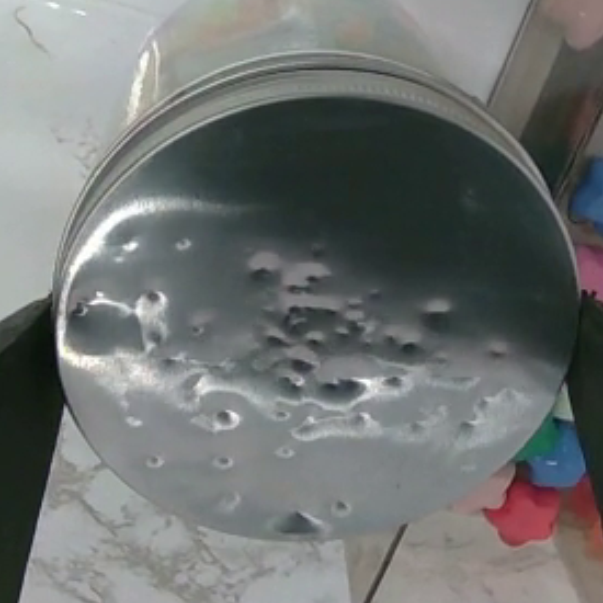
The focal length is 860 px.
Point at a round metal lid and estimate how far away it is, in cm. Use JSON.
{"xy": [319, 294], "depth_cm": 12.8}
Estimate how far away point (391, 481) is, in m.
0.140
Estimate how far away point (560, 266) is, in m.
0.132
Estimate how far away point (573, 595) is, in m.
0.267
